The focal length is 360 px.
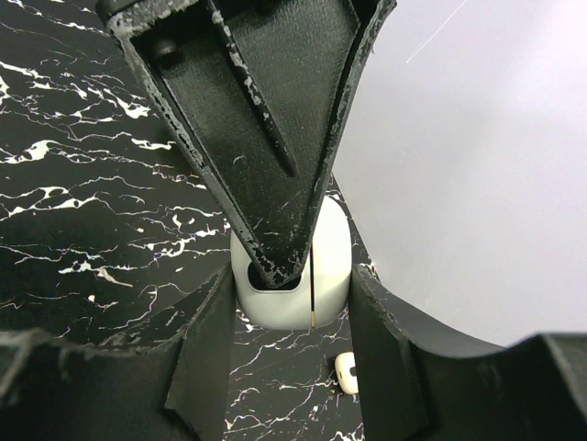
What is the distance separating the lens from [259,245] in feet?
0.37

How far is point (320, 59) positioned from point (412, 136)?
59.3 centimetres

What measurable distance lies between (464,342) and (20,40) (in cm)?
51.7

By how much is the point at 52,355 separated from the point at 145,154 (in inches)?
17.35

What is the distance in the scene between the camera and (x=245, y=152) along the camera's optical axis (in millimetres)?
103

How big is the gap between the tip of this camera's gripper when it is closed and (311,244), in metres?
0.03

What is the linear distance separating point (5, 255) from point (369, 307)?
0.32 meters

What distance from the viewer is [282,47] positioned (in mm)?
97

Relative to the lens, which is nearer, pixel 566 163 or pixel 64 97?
pixel 64 97

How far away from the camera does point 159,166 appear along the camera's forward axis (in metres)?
0.45

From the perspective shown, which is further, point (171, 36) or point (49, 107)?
point (49, 107)

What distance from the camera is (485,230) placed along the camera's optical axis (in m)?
0.57

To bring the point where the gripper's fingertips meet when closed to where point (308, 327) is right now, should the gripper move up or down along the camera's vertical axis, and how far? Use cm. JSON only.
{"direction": "down", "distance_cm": 2.0}

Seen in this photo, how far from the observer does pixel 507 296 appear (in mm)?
552

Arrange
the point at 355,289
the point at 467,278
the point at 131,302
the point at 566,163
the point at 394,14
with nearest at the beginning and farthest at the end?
the point at 355,289, the point at 131,302, the point at 566,163, the point at 467,278, the point at 394,14

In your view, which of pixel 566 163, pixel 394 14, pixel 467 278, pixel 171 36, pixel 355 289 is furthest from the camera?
pixel 394 14

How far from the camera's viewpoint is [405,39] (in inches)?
25.44

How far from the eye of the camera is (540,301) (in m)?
0.52

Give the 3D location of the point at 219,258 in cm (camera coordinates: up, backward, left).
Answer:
(-4.2, -44.5, 9.6)

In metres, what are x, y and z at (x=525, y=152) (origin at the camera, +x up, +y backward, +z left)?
(0.108, -0.532, -0.341)

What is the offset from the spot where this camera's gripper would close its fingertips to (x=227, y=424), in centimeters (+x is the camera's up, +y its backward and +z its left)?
(-18.0, -20.5, 6.8)

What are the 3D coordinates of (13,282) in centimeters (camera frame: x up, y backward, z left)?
(-4.7, -28.7, 23.0)

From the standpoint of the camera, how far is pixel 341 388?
48.6 cm

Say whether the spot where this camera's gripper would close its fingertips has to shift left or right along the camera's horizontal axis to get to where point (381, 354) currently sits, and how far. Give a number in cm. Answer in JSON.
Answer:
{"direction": "right", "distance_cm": 2.2}

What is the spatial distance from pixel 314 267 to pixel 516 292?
1.770 ft

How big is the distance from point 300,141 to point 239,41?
3.1cm

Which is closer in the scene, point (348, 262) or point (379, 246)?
point (348, 262)
